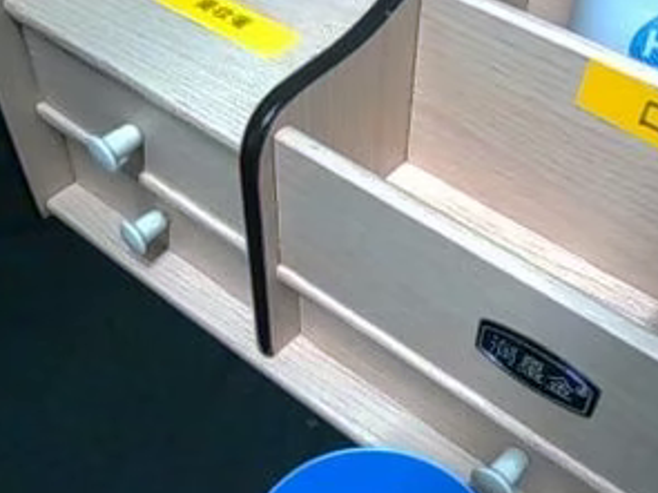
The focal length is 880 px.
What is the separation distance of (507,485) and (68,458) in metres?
0.124

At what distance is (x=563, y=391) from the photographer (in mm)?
188

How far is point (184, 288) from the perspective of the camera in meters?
0.288

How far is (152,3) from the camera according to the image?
263mm

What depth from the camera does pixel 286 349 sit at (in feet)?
0.886

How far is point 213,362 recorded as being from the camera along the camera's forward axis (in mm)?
272

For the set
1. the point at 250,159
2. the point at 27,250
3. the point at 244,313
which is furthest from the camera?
the point at 27,250

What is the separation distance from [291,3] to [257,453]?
13.2cm

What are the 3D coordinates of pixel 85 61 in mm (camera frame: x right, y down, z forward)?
(-69, -52, 251)

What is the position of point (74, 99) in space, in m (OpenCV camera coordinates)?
(-0.078, -0.045, 0.272)

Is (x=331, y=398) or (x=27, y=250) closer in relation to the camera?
(x=331, y=398)

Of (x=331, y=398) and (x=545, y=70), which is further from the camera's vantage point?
(x=331, y=398)

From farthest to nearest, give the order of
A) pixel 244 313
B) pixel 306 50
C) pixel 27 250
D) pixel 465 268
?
1. pixel 27 250
2. pixel 244 313
3. pixel 306 50
4. pixel 465 268

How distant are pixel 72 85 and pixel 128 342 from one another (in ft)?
0.265

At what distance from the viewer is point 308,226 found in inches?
8.72

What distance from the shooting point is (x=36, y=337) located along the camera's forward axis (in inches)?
11.01

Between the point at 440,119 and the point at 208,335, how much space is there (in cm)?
9.9

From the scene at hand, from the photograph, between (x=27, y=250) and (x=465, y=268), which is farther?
(x=27, y=250)

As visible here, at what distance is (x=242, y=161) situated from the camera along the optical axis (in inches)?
8.45

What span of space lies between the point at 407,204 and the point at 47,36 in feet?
0.419

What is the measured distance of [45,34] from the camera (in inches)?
10.08

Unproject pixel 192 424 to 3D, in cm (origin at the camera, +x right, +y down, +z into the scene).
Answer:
(-4.0, 5.3, 25.6)

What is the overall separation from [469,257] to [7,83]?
168 mm
